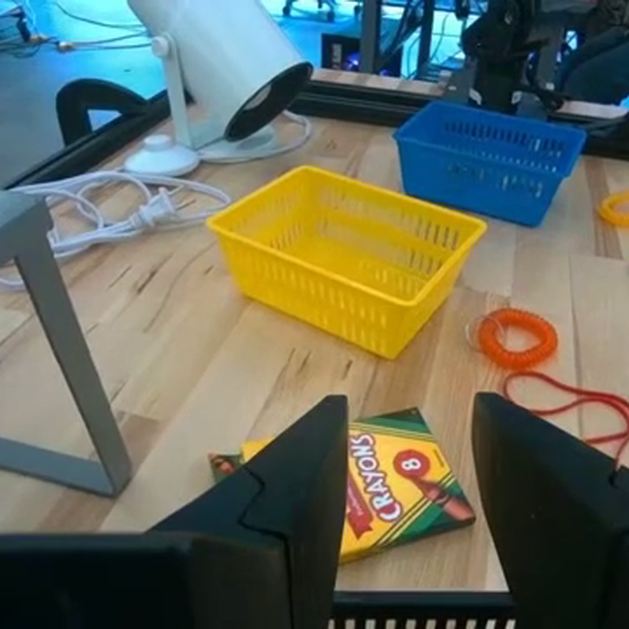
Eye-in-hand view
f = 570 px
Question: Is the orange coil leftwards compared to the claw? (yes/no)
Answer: No.

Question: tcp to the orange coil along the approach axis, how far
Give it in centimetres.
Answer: Around 26.9 centimetres.

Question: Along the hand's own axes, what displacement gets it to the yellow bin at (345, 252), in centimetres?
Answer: 2.7 centimetres to the left, then 4.6 centimetres down, then 33.5 centimetres forward.

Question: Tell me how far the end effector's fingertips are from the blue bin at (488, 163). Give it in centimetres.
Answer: Around 39.8 centimetres.

